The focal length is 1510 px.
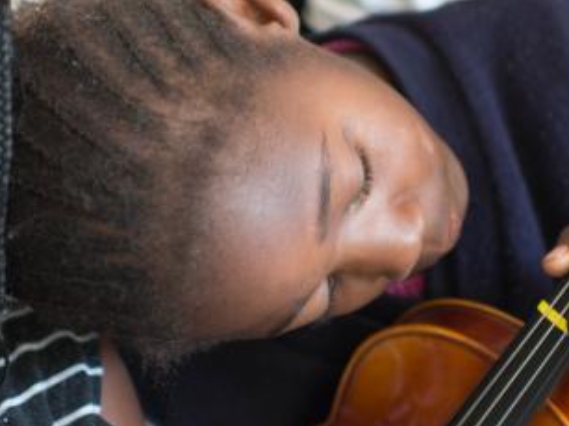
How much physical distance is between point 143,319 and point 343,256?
11 cm

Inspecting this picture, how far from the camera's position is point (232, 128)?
0.71 metres

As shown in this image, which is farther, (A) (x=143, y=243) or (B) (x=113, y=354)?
(B) (x=113, y=354)

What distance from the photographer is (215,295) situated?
0.72 meters

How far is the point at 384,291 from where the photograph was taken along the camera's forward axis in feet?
2.86

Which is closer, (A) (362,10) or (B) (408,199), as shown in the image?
(B) (408,199)

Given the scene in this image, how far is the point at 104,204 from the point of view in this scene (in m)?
0.70

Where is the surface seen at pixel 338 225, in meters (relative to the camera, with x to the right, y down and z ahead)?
(0.03, 0.01, 0.75)

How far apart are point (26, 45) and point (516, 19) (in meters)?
0.33

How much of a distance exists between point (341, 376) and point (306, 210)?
0.19 metres

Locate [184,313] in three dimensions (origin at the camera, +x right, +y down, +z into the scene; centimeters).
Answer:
(-5, 5, 73)

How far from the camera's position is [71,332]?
81cm

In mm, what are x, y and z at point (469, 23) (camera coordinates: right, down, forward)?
(113, -116, 927)

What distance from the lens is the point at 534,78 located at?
91 centimetres

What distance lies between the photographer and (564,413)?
0.78m

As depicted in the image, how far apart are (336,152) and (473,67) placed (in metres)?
0.19

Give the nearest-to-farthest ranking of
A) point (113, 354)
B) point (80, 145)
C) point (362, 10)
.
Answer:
1. point (80, 145)
2. point (113, 354)
3. point (362, 10)

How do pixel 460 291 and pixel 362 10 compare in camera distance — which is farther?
pixel 362 10

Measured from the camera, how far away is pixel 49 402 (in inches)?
31.6

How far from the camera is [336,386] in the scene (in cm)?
90

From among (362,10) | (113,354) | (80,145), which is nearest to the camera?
(80,145)

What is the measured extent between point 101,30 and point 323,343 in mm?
265

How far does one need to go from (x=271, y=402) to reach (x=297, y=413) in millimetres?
17
